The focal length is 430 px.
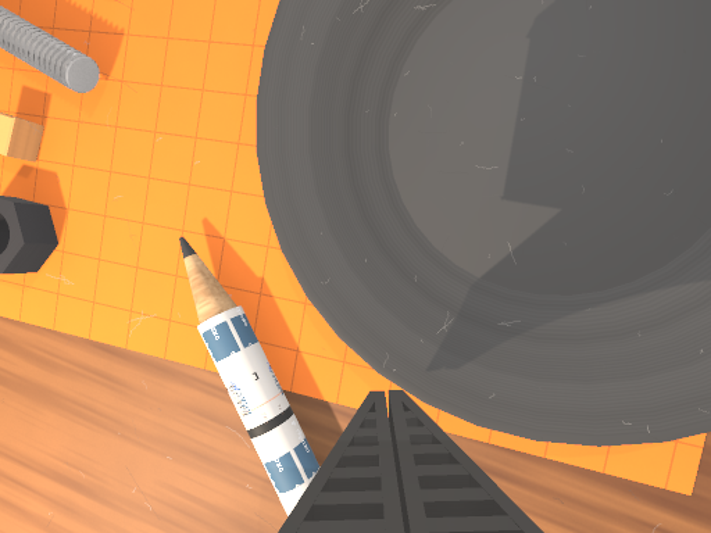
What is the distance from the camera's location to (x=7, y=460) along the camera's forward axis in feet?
0.704

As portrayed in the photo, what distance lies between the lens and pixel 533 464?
0.528 ft

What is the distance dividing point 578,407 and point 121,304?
0.188 m

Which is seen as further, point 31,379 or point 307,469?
point 31,379

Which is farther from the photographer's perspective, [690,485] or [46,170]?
[46,170]

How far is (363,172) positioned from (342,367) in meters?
0.077

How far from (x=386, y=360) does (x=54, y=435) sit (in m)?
0.173

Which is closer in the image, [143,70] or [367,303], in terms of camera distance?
[367,303]

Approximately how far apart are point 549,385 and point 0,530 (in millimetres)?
269

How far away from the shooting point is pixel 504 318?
6.02 inches

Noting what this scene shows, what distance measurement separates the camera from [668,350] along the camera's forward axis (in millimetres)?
137

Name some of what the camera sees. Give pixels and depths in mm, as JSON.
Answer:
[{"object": "marker", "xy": [252, 383], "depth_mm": 164}, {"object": "nut", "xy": [25, 235], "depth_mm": 187}, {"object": "plate", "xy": [503, 203], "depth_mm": 155}, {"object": "block", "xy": [20, 138], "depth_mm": 192}]

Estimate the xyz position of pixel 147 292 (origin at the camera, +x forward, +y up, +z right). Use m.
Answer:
(0.193, -0.011, -0.092)

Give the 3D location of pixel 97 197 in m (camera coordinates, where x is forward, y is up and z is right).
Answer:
(0.197, 0.031, -0.117)

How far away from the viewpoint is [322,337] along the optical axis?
17.6 cm

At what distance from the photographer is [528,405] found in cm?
14.0

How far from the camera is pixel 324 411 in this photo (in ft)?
0.584

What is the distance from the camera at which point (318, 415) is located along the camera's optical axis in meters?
0.179
